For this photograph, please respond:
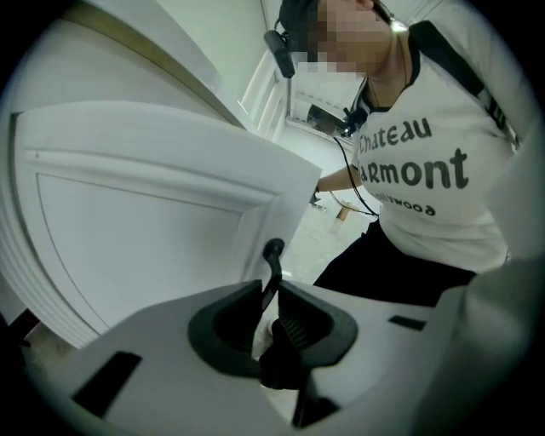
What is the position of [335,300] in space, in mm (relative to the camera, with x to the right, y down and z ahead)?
(39, 49, 64)

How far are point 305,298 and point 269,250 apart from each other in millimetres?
60

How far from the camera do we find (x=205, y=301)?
6.3 centimetres

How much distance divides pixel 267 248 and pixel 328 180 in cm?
47.6

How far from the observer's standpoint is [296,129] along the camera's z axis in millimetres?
3640

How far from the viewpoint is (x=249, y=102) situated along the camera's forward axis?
1347 mm

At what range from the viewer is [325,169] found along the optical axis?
153.01 inches

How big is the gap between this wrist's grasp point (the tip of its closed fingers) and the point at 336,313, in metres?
0.064

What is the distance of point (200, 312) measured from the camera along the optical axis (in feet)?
0.172

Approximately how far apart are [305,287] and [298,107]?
14.182 feet

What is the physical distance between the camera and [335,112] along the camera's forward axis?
250.9 cm

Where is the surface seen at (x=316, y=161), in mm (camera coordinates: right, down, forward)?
(1479, -1823, 3835)

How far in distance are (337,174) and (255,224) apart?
0.479m

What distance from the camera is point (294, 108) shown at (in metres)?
3.050

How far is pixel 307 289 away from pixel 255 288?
0.133 feet

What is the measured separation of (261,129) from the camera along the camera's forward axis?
2.345 metres

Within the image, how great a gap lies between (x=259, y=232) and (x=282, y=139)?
4.383 m

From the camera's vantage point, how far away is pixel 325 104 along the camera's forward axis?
2420 mm

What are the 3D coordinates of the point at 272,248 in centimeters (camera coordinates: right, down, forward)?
(0.2, 3.0, 12.5)
